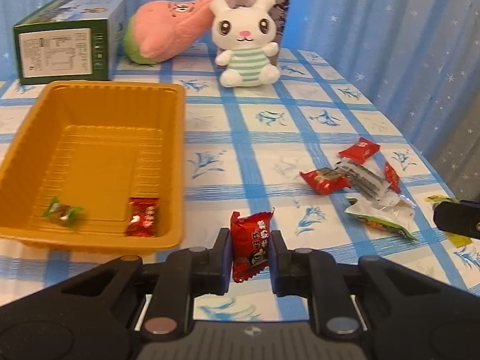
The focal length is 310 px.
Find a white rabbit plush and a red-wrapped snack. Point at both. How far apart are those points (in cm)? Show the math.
White rabbit plush: at (244, 31), depth ≈ 54.3 cm
Red-wrapped snack: at (249, 233), depth ≈ 14.5 cm
Gap in the image plane ≈ 27.3 cm
Depth gap = 54.3 − 14.5 = 39.8 cm
Straight-line distance = √(gap in the image plane² + depth gap²) = √(27.3² + 39.8²) = 48.3 cm
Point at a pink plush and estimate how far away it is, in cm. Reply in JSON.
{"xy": [161, 30], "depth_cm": 56.2}
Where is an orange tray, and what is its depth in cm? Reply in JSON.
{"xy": [94, 144], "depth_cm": 40.4}
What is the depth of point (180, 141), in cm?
34.7
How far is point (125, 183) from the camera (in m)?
0.365
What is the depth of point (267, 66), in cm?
58.0
